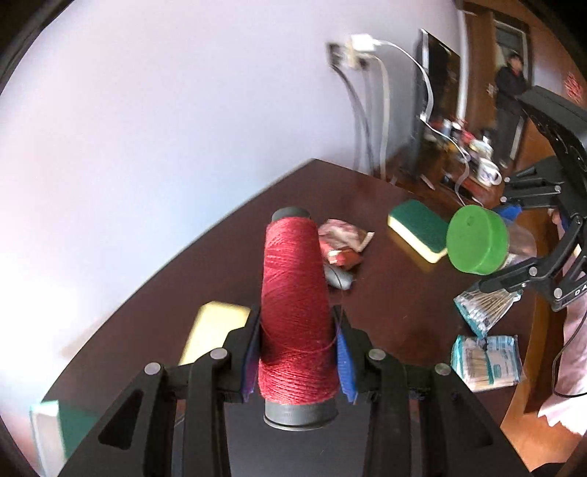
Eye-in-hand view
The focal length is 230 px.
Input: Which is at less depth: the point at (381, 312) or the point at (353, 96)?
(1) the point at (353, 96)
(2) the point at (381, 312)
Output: 2
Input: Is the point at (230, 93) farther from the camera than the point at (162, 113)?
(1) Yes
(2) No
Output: 1
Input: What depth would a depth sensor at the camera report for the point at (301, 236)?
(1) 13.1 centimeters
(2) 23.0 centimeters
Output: 1
